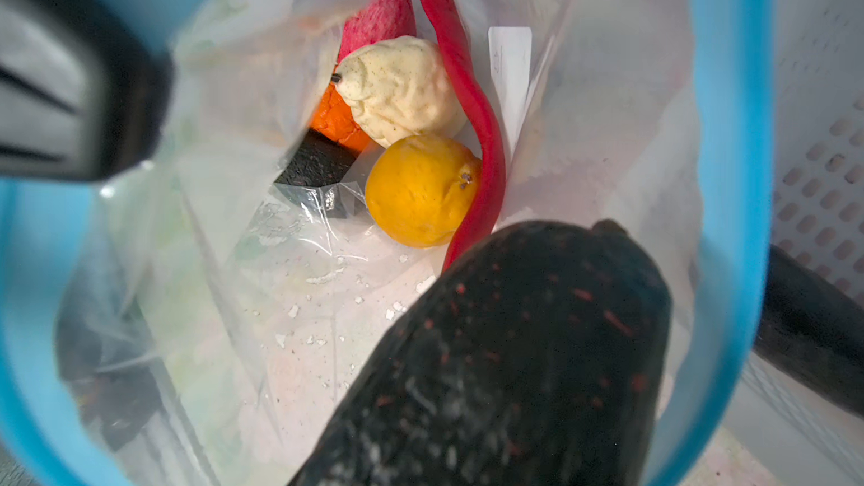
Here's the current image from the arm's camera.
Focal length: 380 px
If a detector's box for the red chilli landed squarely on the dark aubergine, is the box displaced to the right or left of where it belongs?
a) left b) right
b
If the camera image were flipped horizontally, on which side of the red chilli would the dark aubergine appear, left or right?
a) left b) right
a
